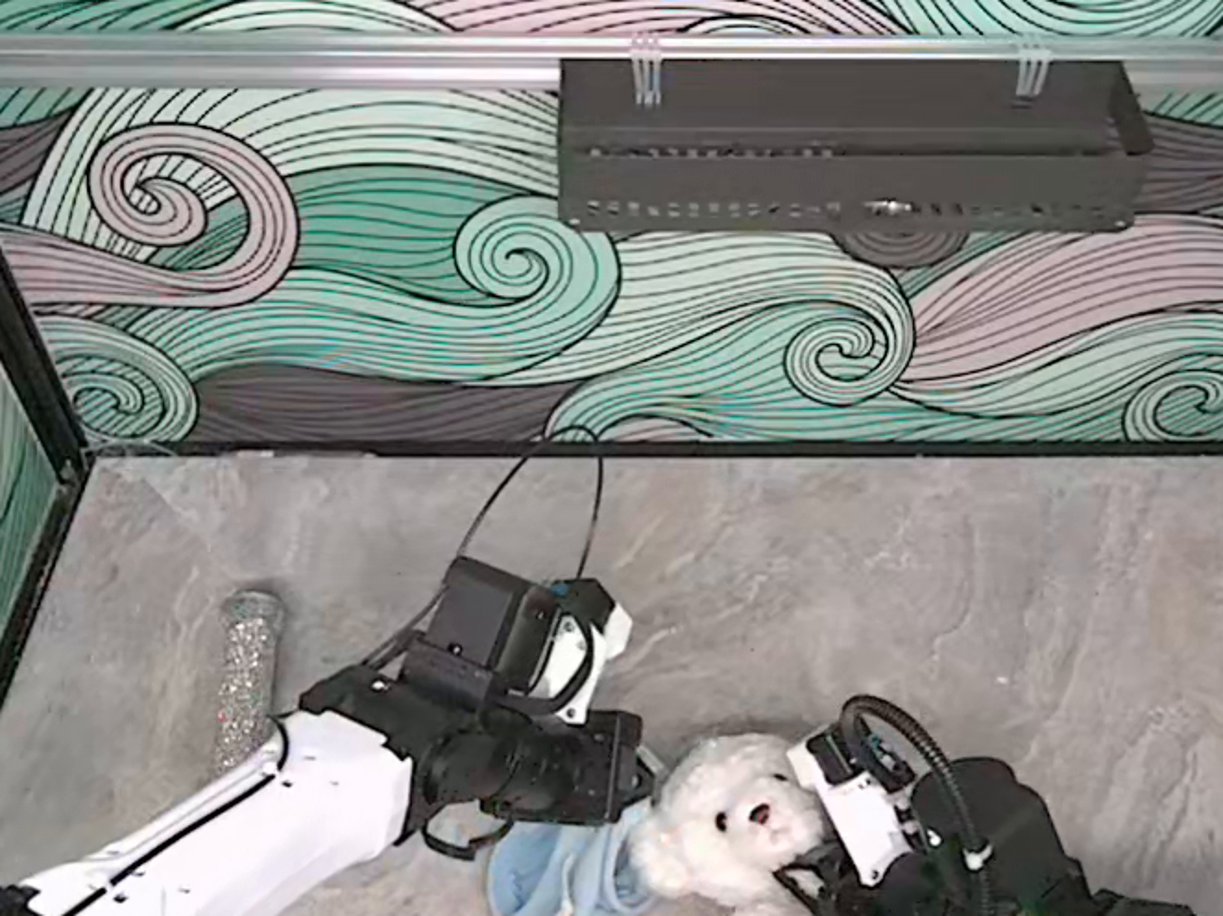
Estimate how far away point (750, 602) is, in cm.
112.4
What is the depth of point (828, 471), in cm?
122.5
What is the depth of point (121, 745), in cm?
103.5
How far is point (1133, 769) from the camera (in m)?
1.021
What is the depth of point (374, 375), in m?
1.245
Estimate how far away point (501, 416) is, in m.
1.237
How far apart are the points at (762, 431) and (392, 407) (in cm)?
34.8
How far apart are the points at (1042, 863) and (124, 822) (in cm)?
66.6
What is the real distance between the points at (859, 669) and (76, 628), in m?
0.643
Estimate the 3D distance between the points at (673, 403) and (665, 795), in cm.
46.4
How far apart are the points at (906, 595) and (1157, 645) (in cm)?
20.5
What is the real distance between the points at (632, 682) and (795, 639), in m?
0.139
